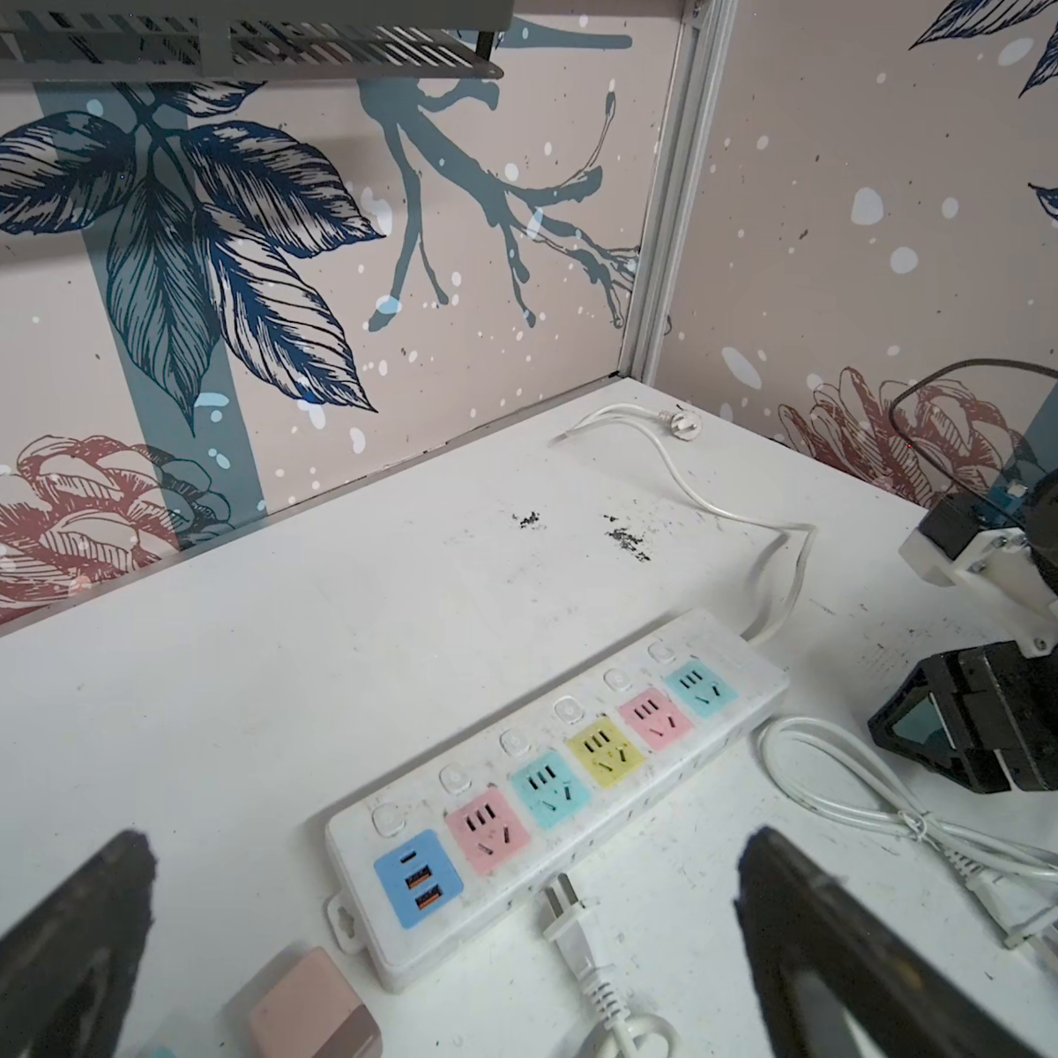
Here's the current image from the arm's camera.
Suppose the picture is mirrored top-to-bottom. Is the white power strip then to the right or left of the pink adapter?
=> Right
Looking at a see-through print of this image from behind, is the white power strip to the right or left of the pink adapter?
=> Left
